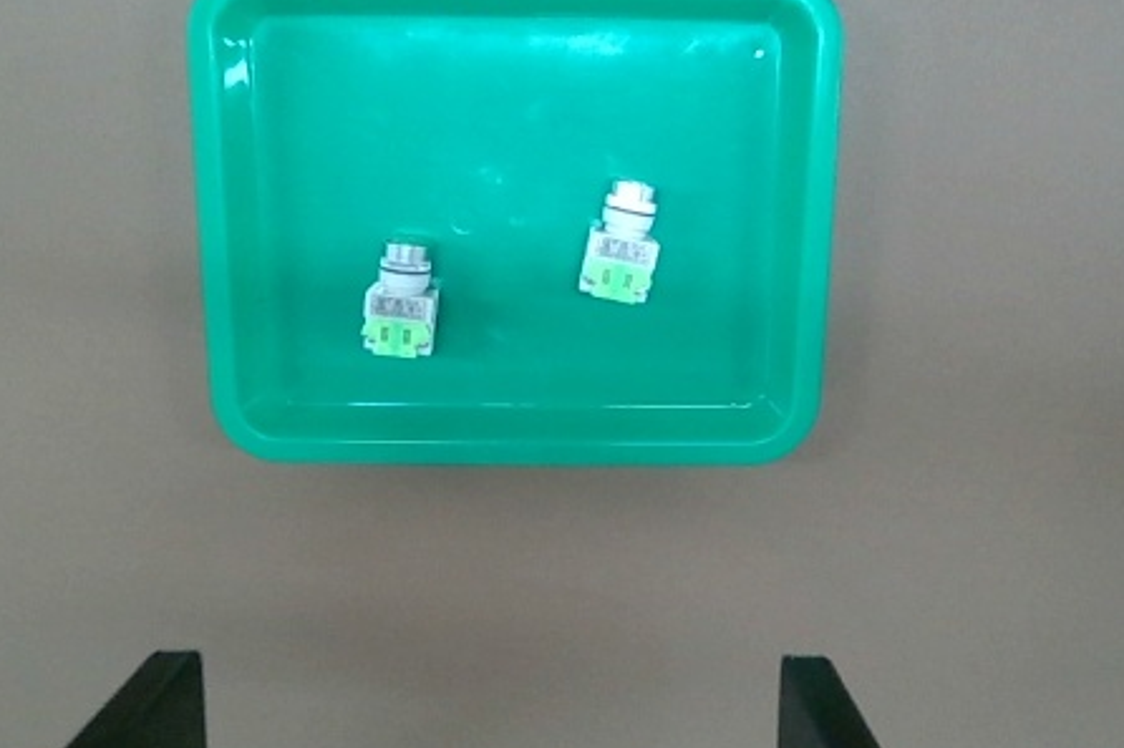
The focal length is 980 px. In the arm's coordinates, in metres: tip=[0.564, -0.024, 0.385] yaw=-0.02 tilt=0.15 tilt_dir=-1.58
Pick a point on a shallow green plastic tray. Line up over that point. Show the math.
Shallow green plastic tray: at (457, 109)
Going straight down, the gripper lands at: (536, 256)
Offset right in the picture ≈ -0.041 m
Offset up in the picture ≈ 0.081 m
Picture right, in the arm's axes = (cos(yaw), sin(yaw)) = (cos(-0.02), sin(-0.02)) = (1.000, -0.020)
Picture up, in the arm's axes = (-sin(yaw), cos(yaw)) = (0.020, 1.000)
Move = offset right × picture right + offset up × picture up = -0.041 × (1.000, -0.020) + 0.081 × (0.020, 1.000) = (-0.039, 0.082) m
Target = tip + move = (0.564, -0.024) + (-0.039, 0.082) = (0.525, 0.058) m
Distance to move = √((-0.039)² + 0.082²) = 0.091 m
Lined up already (within 0.02 m)? 0.091 ≥ 0.02, so no
